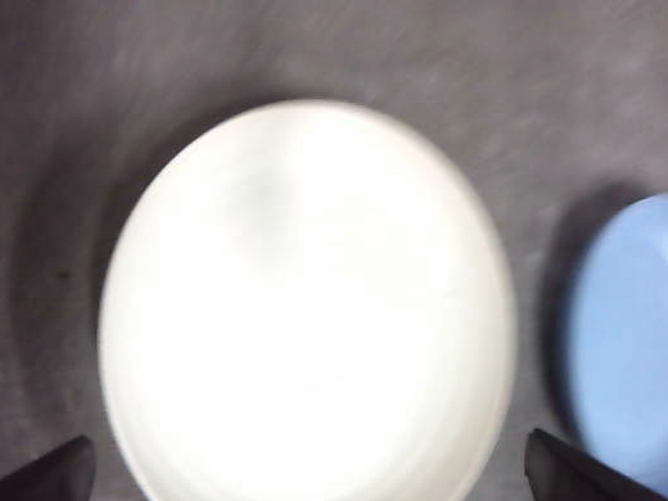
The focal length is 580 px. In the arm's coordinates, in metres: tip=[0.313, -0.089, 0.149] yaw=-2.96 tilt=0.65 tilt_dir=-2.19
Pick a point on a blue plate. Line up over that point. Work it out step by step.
Blue plate: at (649, 344)
Spot straight below the gripper: (159, 404)
Error right in the picture ≈ 0.324 m
Error up in the picture ≈ 0.026 m
Picture right, in the arm's axes = (cos(yaw), sin(yaw)) = (cos(-2.96), sin(-2.96)) = (-0.984, -0.181)
Picture up, in the arm's axes = (-sin(yaw), cos(yaw)) = (0.181, -0.984)
Move = error right × picture right + error up × picture up = 0.324 × (-0.984, -0.181) + 0.026 × (0.181, -0.984) = (-0.314, -0.084) m
Target = tip + move = (0.313, -0.089) + (-0.314, -0.084) = (-0.001, -0.173) m
Length of the move = √((-0.314)² + (-0.084)²) = 0.325 m
Already lined up (within 0.02 m)? 0.325 ≥ 0.02, so no
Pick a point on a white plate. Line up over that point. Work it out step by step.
White plate: at (306, 339)
Spot straight below the gripper: (159, 404)
Error right in the picture ≈ 0.069 m
Error up in the picture ≈ 0.027 m
Picture right, in the arm's axes = (cos(yaw), sin(yaw)) = (cos(-2.96), sin(-2.96)) = (-0.984, -0.181)
Picture up, in the arm's axes = (-sin(yaw), cos(yaw)) = (0.181, -0.984)
Move = error right × picture right + error up × picture up = 0.069 × (-0.984, -0.181) + 0.027 × (0.181, -0.984) = (-0.063, -0.039) m
Target = tip + move = (0.313, -0.089) + (-0.063, -0.039) = (0.250, -0.128) m
Length of the move = √((-0.063)² + (-0.039)²) = 0.074 m
Already lined up (within 0.02 m)? 0.074 ≥ 0.02, so no
